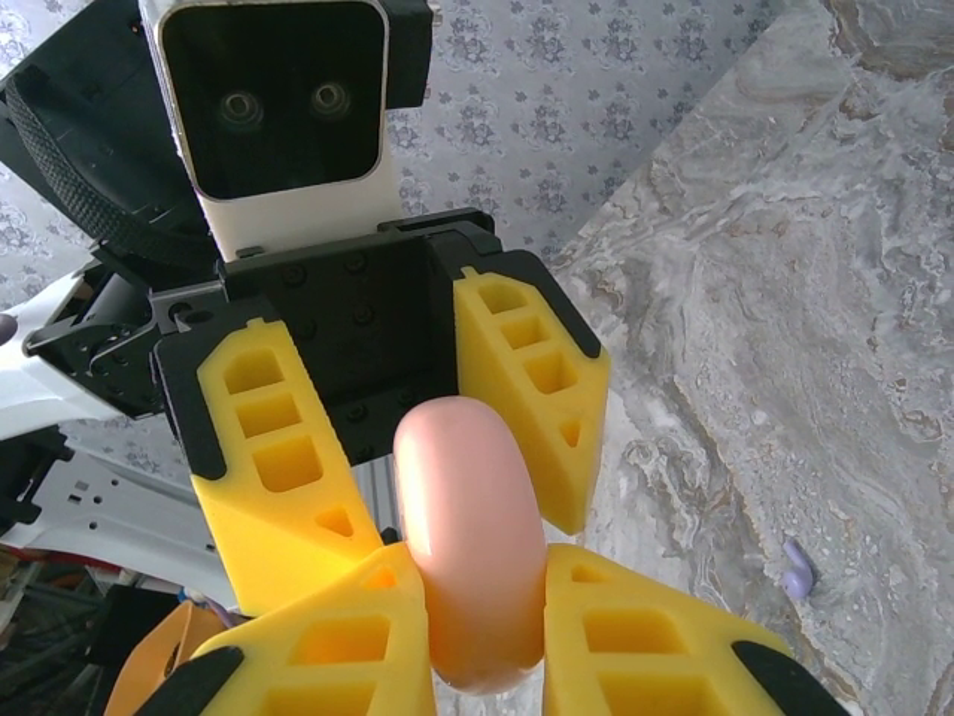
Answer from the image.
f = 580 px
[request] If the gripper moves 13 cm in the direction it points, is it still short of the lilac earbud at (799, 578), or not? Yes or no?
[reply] Yes.
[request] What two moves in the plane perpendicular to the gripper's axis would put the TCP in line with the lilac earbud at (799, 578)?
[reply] Move the gripper 0.178 m right and 0.175 m down.
